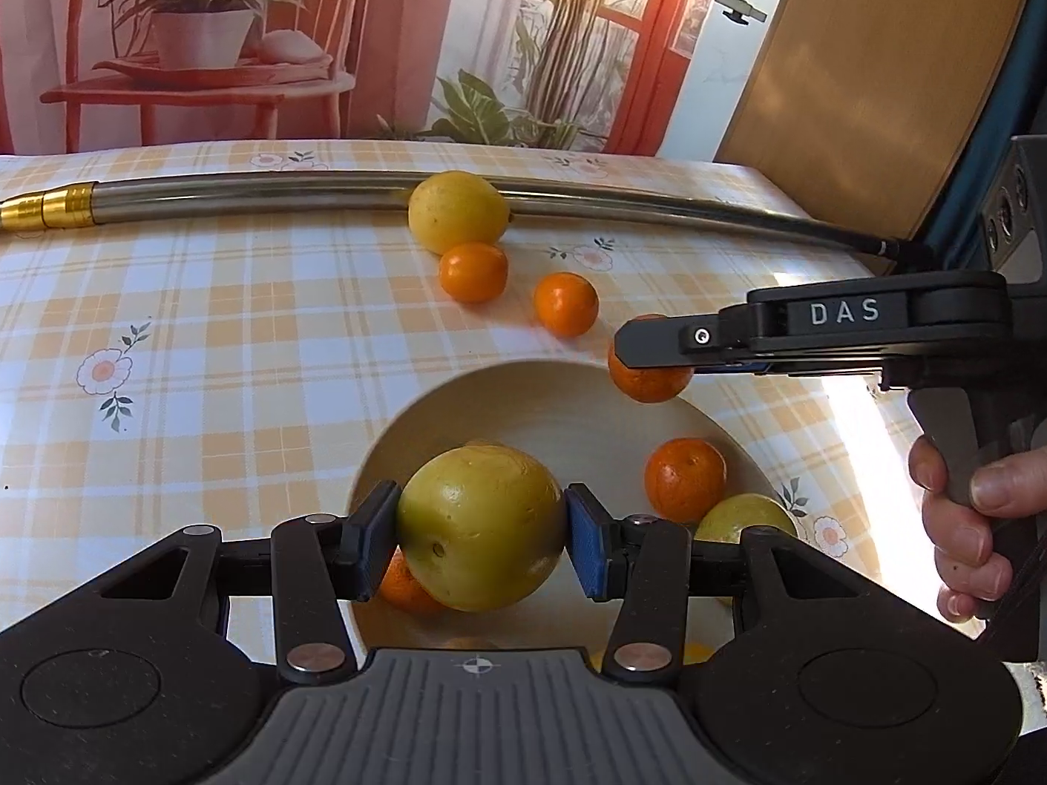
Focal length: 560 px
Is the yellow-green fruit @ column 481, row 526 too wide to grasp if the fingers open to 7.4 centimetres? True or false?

false

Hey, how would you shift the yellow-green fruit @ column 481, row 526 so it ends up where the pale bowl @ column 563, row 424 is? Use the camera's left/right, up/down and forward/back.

right by 4.0 centimetres, up by 0.6 centimetres, forward by 14.3 centimetres

